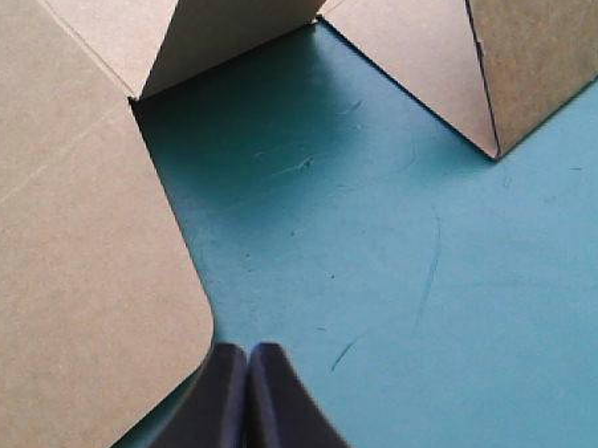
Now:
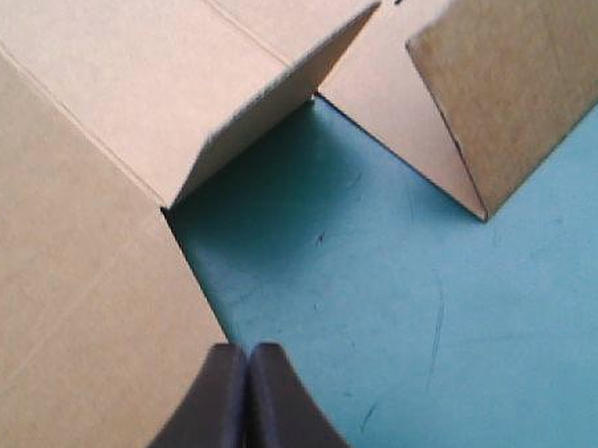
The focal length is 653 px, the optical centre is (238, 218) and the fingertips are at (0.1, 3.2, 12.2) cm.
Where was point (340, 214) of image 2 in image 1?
[331, 140]
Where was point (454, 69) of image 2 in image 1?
out of view
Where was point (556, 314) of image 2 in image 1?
[568, 265]
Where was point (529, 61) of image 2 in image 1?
out of view
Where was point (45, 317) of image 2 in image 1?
out of view
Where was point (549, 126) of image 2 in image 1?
[575, 63]
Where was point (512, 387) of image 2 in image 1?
[512, 337]
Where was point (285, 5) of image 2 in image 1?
out of view
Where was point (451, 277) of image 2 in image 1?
[452, 216]
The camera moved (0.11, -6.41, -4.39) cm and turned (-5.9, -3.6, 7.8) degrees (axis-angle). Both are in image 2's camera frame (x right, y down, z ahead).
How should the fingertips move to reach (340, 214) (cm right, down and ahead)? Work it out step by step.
Same point in image 1: (331, 140)
Lens distortion: small
Corrected for the turn = (331, 140) rotated by (5.9, 3.6, -7.8) degrees = (359, 54)
Parallax in y = 54 − 214 = -160 px
Pixels from centre = 54 − 218 = -164 px
Depth = (focal length × move down − pixels from centre × move ahead) / parallax = (653 × (-6.41) − (-164) × (-4.39)) / (-160) = (-4185.73 − 719.96) / (-160) = -4905.69 / (-160) = 30.7 cm
Right of the camera = (x − centre x) × depth / focal length = (340 − 238) × 30.7 / 653 = 4.8 cm
Down from the camera = (y − centre y) × depth / focal length = (214 − 218) × 30.7 / 653 = -0.2 cm
From the fingertips = (right, down, depth) − fingertips = (4.8, -0.2, 30.7) − (0.1, 3.2, 12.2) = (4.7, -3.4, 18.5) cm
If I closed now, would that point be between the fingertips? no
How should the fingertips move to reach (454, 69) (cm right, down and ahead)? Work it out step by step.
Same point in image 1: out of view, so can't triangulate
Depth ≈ 24.2 cm
Right of the camera = (x − centre x) × depth / focal length = (454 − 238) × 24.2 / 653 = 8.0 cm
Down from the camera = (y − centre y) × depth / focal length = (69 − 218) × 24.2 / 653 = -5.5 cm
From the fingertips = (right, down, depth) − fingertips = (8.0, -5.5, 24.2) − (0.1, 3.2, 12.2) = (7.9, -8.7, 12.0) cm
If I closed now, would that point be between the fingertips? no
